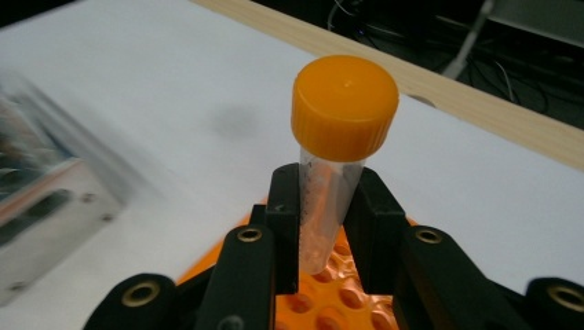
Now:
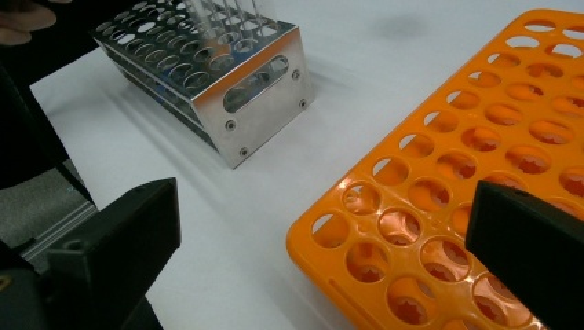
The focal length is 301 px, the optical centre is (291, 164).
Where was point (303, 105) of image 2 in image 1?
[107, 218]
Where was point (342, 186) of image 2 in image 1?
out of view
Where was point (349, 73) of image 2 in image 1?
[170, 176]
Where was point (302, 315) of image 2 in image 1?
out of view
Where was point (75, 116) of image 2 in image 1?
out of view
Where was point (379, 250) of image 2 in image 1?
out of view
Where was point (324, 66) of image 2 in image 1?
[148, 162]
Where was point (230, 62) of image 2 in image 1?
out of view
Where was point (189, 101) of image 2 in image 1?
out of view
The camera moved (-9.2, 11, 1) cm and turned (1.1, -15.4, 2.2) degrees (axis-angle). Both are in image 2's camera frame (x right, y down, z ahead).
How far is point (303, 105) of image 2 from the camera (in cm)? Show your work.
Match in image 1: (107, 218)
Lens distortion: small
Corrected for the turn = (107, 218) rotated by (-1.1, 15.4, -2.2) degrees = (206, 222)
Shift in y = 222 - 105 = 117 px
Pixels from centre = 222 - 164 = 58 px
Depth = (focal length * move down - pixels from centre * move ahead) / shift = (301 * 11 - 58 * 1) / 117 = (3311 - 58) / 117 = 3253 / 117 = 27.8 cm
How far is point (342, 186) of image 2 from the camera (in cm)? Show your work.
Match in image 1: out of view, so can't triangulate
Depth by eye ~ 15.6 cm
